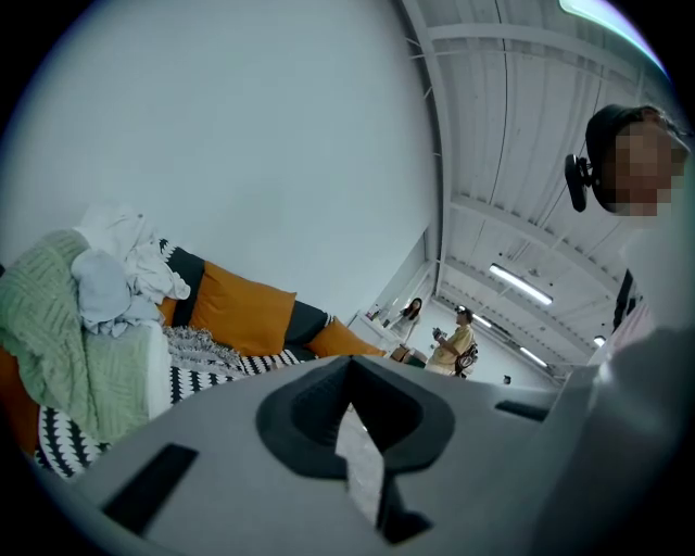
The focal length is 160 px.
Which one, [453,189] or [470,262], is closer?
[453,189]

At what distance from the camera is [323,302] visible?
119.1cm

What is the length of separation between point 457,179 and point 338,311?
6.296 ft

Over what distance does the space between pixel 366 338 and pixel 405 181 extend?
1465 millimetres

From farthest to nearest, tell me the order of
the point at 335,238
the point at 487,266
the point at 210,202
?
the point at 487,266 → the point at 335,238 → the point at 210,202

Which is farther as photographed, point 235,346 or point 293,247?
point 293,247

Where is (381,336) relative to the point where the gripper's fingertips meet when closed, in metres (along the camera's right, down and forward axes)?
(0.338, 0.555, 1.387)

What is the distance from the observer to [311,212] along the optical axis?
77.1 cm

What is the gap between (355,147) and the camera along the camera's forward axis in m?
0.733

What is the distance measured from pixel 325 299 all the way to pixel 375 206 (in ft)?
2.487

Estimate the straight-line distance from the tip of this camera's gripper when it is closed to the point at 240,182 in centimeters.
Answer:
68.5

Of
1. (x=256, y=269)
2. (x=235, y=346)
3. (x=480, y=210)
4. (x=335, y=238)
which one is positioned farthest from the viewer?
(x=480, y=210)

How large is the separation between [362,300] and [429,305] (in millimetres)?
3605

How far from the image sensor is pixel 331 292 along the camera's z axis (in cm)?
120.4

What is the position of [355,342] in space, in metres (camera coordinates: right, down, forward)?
(0.063, 0.460, 1.026)

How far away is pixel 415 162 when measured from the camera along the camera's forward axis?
1121 millimetres

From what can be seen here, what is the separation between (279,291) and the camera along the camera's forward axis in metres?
0.755

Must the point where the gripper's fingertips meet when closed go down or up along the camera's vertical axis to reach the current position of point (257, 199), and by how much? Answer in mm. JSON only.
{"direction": "up", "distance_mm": 355}

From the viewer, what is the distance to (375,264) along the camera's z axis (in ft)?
4.731

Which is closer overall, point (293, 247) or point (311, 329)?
point (293, 247)

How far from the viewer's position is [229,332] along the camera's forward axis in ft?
1.668

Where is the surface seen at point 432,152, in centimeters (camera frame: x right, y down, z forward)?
(82.2, -115.2, 121.6)

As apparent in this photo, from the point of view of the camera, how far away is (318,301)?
1.150m

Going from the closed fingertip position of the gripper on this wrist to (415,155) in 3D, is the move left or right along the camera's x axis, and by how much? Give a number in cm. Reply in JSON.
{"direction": "right", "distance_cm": 55.1}

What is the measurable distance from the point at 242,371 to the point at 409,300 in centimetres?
297.4

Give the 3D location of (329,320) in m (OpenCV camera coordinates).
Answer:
(-0.130, 0.370, 1.233)

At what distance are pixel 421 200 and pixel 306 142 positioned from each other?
132.3 cm
